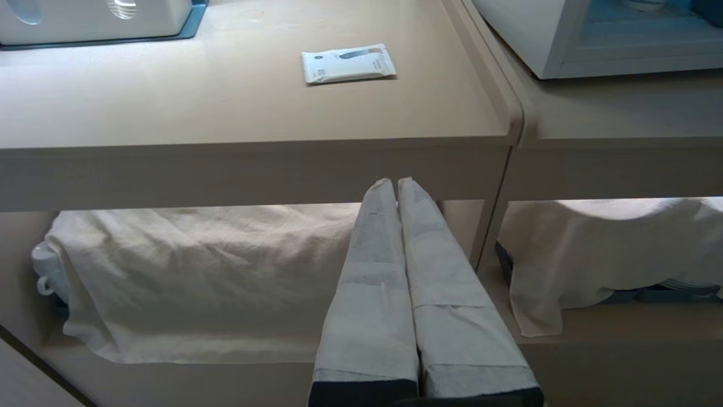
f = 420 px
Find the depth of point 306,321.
819 mm

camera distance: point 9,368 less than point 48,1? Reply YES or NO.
NO

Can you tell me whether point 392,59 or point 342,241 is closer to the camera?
Point 392,59

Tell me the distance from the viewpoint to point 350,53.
622 mm

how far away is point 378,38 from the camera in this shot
675 mm

